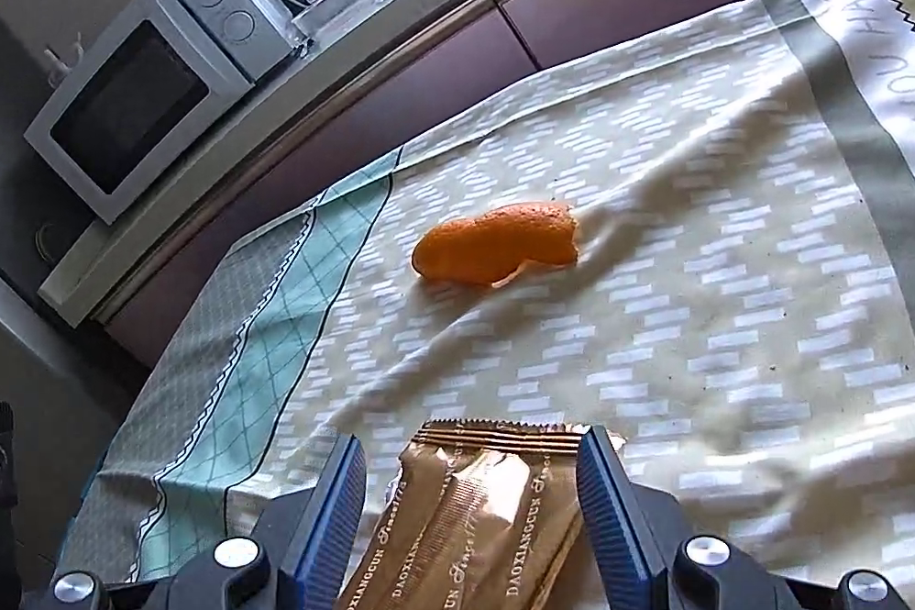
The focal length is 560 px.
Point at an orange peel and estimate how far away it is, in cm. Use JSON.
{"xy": [476, 250], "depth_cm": 23.5}
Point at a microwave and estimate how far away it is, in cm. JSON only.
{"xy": [155, 81], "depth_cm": 72.2}
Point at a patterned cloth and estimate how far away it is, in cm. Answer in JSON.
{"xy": [848, 313], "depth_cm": 13.4}
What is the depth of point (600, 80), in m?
0.308
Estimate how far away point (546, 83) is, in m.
0.336
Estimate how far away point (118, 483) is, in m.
0.334
